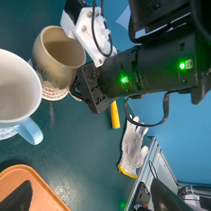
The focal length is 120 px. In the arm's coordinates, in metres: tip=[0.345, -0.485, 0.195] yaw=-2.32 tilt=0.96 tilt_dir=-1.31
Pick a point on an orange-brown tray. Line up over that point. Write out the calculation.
Orange-brown tray: at (6, 182)
Going straight down, the gripper lands at: (34, 167)
Offset right in the image ≈ -0.041 m
Offset up in the image ≈ -0.020 m
Image right, in the arm's axes = (cos(yaw), sin(yaw)) = (cos(-2.32), sin(-2.32)) = (-0.681, -0.732)
Image up, in the arm's axes = (-sin(yaw), cos(yaw)) = (0.732, -0.681)
Move = offset right · image right + offset up · image up = -0.041 · (-0.681, -0.732) + (-0.020) · (0.732, -0.681) = (0.013, 0.044) m
New position = tip + move = (0.345, -0.485) + (0.013, 0.044) = (0.358, -0.441) m
Distance to move = √(0.013² + 0.044²) = 0.046 m
Lined up to begin with (within 0.02 m)? 0.046 ≥ 0.02, so no
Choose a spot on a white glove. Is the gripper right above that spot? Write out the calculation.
White glove: at (133, 146)
Going straight down, the gripper lands at: (34, 167)
Offset right in the image ≈ 0.317 m
Offset up in the image ≈ 0.046 m
Image right, in the arm's axes = (cos(yaw), sin(yaw)) = (cos(-2.32), sin(-2.32)) = (-0.681, -0.732)
Image up, in the arm's axes = (-sin(yaw), cos(yaw)) = (0.732, -0.681)
Move = offset right · image right + offset up · image up = 0.317 · (-0.681, -0.732) + 0.046 · (0.732, -0.681) = (-0.182, -0.263) m
New position = tip + move = (0.345, -0.485) + (-0.182, -0.263) = (0.163, -0.748) m
Distance to move = √((-0.182)² + (-0.263)²) = 0.320 m
Lined up (within 0.02 m)? 0.320 ≥ 0.02, so no
